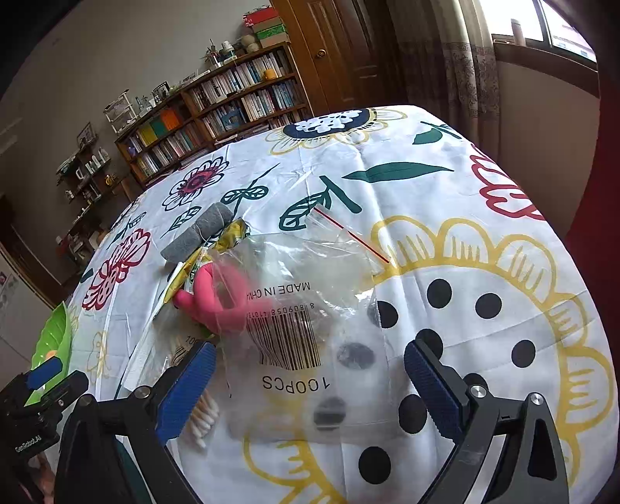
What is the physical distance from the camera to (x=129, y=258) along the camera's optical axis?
289 mm

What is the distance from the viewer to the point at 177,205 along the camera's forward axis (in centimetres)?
33.4

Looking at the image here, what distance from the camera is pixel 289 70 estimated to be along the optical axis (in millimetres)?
1203

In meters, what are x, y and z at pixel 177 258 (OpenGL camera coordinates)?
(-0.140, 0.015, -0.220)

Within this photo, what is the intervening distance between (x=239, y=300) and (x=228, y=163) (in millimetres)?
337

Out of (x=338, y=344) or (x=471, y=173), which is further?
(x=471, y=173)

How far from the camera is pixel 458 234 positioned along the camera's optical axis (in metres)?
0.15

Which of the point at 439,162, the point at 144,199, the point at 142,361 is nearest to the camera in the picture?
the point at 142,361

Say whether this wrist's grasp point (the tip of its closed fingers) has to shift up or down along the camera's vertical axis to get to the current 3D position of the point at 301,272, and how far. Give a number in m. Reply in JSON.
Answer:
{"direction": "up", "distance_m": 0.037}

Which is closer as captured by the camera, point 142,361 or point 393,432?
point 393,432

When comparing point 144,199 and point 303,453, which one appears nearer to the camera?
point 303,453

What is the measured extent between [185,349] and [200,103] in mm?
1910

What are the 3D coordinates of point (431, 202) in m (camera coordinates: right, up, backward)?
(0.101, 0.059, -0.178)

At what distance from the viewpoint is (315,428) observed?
0.351 feet

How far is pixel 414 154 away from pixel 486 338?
21.4 centimetres

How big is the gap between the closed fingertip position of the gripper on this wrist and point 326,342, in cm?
0.9

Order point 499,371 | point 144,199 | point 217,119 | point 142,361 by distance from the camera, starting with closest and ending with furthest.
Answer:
point 499,371, point 142,361, point 144,199, point 217,119

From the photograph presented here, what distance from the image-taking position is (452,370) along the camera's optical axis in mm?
78

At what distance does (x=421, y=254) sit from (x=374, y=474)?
0.453 feet

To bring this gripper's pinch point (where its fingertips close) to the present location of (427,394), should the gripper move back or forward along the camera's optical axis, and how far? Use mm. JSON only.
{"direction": "back", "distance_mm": 48}

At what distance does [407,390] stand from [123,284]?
0.34m

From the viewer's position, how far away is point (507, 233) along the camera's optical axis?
0.14 meters

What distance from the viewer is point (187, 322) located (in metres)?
0.17

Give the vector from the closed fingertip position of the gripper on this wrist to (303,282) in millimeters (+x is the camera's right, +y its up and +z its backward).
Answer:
(-6, 32, 0)

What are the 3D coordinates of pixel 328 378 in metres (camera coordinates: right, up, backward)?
(0.009, -0.058, -0.123)

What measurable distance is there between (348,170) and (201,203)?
0.21 meters

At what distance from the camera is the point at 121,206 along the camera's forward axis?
76.63 inches
